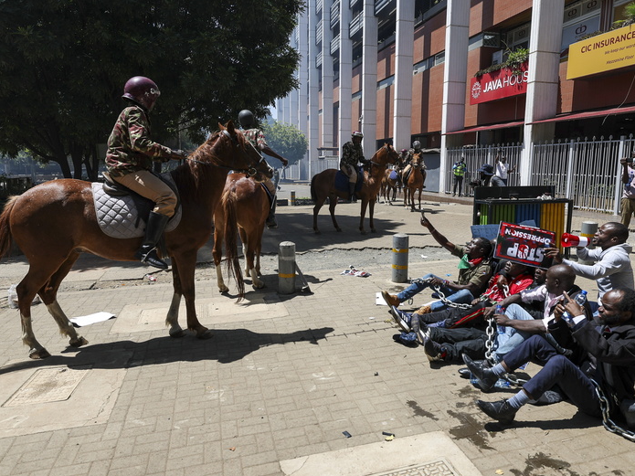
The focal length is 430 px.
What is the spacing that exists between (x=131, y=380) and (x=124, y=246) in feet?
4.98

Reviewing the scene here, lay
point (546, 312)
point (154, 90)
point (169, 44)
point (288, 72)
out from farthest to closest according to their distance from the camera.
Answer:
point (288, 72), point (169, 44), point (154, 90), point (546, 312)

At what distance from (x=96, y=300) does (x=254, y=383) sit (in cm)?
421

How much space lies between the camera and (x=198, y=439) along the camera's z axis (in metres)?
3.30

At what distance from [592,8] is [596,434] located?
885 inches

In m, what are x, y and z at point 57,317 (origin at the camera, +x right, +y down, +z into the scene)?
(-3.11, 0.95, 5.04)

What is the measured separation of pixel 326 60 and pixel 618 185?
141ft

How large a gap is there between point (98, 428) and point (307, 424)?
66.5 inches

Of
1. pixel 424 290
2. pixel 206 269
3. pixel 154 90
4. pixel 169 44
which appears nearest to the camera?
pixel 154 90

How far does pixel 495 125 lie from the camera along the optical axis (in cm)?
2257

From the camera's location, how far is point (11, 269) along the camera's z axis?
9.43 m

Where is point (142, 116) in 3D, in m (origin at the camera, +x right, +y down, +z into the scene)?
(-1.92, -1.33, 4.63)

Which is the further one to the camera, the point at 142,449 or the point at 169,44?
the point at 169,44

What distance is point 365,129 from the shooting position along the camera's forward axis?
123 feet

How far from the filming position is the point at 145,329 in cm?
565

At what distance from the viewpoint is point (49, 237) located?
180 inches

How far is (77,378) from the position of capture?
4.28 metres

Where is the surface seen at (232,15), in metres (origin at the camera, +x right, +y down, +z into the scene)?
(-2.44, -6.39, 12.11)

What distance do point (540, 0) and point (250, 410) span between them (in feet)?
70.3

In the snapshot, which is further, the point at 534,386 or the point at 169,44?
the point at 169,44

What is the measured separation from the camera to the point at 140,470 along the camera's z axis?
9.74 feet

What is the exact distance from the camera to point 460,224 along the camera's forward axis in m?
14.4

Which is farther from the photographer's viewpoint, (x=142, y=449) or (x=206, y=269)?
(x=206, y=269)
